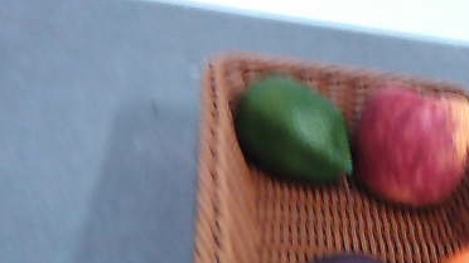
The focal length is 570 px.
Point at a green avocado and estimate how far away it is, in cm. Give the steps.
Position in the image: (293, 131)
Endpoints: (237, 112), (349, 146)
Span in the image = √((349 − 237)² + (146 − 112)²) = 117 px
True span ≈ 7.4 cm
Distance = focal length × true span ÷ span in the image = 570 × 7.4 ÷ 117 = 36.1 cm
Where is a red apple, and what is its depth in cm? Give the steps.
Position in the image: (414, 137)
Endpoints: (403, 202), (421, 92)
Span in the image = √((421 − 403)² + (202 − 92)²) = 111 px
True span ≈ 6.6 cm
Distance = focal length × true span ÷ span in the image = 570 × 6.6 ÷ 111 = 33.9 cm
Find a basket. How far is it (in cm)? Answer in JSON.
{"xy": [262, 225], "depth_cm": 33.0}
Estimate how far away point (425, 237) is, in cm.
35.2
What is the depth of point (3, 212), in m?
0.318
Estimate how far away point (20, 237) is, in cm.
30.4
